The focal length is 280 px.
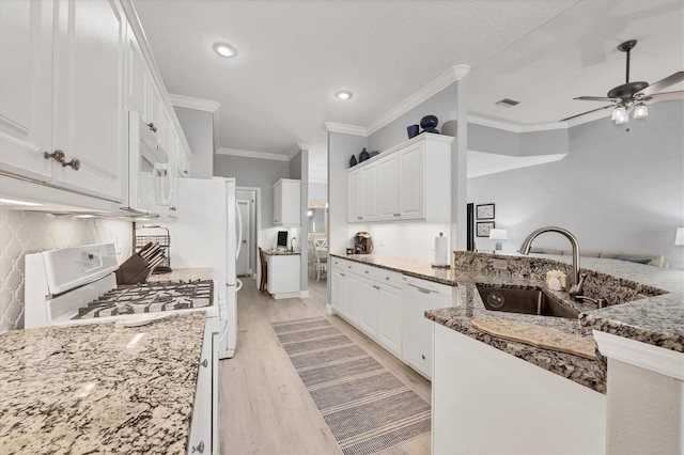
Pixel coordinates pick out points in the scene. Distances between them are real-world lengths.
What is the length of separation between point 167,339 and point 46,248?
0.84 metres

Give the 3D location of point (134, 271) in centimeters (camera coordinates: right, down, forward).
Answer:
(-141, 30, 190)

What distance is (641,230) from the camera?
2.55 metres

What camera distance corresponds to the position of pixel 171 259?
2678 millimetres

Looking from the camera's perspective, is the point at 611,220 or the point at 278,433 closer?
the point at 278,433

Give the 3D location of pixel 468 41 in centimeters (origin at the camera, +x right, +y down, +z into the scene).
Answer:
(107, -158, 237)

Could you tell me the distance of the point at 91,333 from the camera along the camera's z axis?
104 centimetres

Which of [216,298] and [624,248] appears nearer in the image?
[216,298]

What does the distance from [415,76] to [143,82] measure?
2.44 m

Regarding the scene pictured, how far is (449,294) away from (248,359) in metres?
2.01

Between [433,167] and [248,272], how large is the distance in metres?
5.65

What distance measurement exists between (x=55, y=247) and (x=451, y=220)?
2.94 m

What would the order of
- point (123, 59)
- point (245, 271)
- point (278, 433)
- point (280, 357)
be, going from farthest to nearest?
point (245, 271), point (280, 357), point (278, 433), point (123, 59)

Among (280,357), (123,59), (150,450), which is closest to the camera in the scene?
(150,450)

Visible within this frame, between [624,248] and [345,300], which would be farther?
[345,300]

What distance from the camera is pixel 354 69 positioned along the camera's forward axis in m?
2.82

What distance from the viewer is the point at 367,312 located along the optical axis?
3.20 meters

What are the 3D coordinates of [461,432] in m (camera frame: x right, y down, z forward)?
(0.45, 0.77, 1.05)

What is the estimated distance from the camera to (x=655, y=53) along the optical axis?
91.3 inches

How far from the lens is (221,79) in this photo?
9.85ft

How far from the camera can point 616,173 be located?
2.58m

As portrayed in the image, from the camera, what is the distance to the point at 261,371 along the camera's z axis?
2533 millimetres

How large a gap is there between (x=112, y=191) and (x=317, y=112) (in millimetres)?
3234
